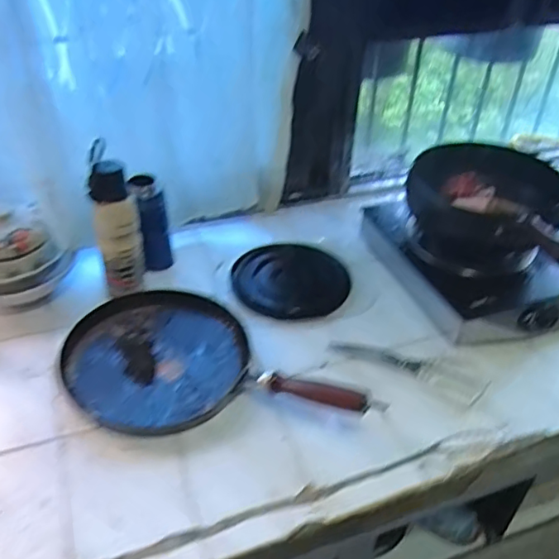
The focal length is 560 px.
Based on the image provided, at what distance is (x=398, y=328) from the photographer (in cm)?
92.9

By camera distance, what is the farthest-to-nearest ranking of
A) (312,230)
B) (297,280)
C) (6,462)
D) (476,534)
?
(476,534) → (312,230) → (297,280) → (6,462)

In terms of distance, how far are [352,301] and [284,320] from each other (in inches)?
5.12

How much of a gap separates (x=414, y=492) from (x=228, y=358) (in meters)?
0.331

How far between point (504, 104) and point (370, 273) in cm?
68.4

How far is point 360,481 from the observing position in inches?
28.66

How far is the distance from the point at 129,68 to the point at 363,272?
53.2 cm

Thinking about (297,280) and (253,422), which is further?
(297,280)

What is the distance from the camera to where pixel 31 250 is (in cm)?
89.6

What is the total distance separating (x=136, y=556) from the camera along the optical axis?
2.145 feet

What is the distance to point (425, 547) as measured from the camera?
1248 mm

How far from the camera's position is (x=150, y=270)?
3.319 ft

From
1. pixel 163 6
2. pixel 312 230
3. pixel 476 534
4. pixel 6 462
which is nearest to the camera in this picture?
pixel 6 462

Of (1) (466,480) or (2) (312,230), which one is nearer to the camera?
(1) (466,480)

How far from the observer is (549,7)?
4.179ft

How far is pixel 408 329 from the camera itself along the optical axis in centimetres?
92.6

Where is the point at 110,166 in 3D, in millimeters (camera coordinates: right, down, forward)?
(-256, -171, 847)

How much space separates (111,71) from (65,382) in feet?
1.646

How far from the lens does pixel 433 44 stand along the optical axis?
1237mm

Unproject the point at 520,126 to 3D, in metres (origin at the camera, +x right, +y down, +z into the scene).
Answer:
(0.621, -0.393, 1.440)

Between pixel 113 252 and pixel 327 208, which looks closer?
pixel 113 252

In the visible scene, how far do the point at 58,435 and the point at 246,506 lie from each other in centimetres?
27.6

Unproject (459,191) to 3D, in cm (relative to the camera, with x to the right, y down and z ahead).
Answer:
(33.5, -16.4, 104.2)
